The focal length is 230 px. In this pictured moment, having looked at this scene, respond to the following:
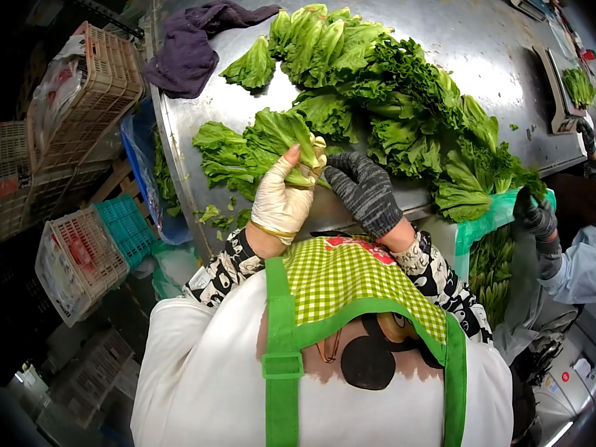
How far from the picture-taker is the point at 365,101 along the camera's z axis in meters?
0.29

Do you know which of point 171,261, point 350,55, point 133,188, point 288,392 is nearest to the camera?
point 288,392

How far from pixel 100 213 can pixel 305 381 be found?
1.25 meters

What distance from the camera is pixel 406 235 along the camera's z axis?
0.918 feet

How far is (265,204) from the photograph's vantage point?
0.917 ft

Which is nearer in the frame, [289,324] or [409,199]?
[289,324]

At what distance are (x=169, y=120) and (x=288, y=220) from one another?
0.34 m

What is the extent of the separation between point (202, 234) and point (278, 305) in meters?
0.31

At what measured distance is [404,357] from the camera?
0.16 m

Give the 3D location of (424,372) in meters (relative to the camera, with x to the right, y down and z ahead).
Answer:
(0.113, 0.132, 0.149)

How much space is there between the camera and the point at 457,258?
35.3 cm

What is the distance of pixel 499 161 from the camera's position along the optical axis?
11.16 inches

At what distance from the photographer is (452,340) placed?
0.545 feet

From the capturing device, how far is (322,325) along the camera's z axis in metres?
0.17

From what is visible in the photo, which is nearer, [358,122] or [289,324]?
[289,324]

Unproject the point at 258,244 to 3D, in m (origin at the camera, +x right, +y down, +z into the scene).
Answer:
(-0.052, 0.027, 0.292)

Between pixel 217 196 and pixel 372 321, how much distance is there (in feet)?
1.17

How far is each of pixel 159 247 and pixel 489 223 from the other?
4.014 ft

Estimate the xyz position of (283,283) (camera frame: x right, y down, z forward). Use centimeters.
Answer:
(-1.5, 6.2, 23.0)

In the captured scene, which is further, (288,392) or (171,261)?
(171,261)

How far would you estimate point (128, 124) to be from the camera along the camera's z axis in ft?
2.29

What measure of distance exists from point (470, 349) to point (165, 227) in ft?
3.34

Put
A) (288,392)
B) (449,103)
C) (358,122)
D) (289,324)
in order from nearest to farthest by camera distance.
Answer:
1. (288,392)
2. (289,324)
3. (449,103)
4. (358,122)
